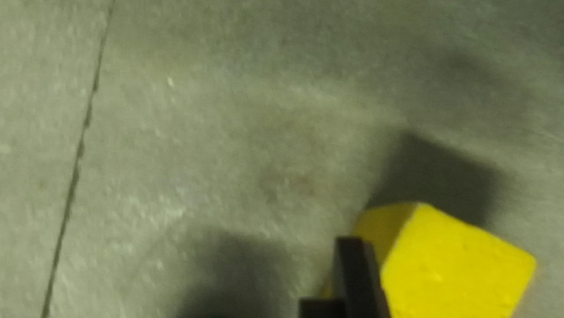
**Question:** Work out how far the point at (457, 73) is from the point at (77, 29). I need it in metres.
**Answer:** 0.102

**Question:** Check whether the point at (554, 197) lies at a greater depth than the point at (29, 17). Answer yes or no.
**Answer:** yes

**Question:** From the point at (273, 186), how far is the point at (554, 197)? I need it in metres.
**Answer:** 0.086

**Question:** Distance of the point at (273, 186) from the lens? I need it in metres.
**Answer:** 0.208

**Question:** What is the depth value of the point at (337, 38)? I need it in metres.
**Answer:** 0.207

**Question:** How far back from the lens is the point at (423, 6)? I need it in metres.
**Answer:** 0.211

